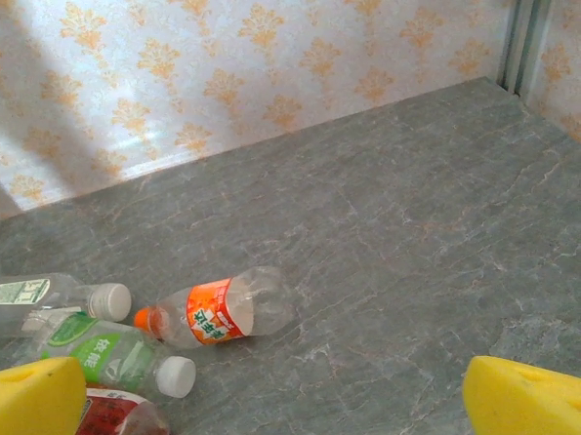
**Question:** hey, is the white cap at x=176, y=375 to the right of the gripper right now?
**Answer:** no

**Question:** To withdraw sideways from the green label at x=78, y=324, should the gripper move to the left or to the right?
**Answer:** right

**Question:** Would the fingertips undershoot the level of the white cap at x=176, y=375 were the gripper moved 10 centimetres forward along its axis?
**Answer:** yes

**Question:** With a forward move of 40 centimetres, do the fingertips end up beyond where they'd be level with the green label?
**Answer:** yes

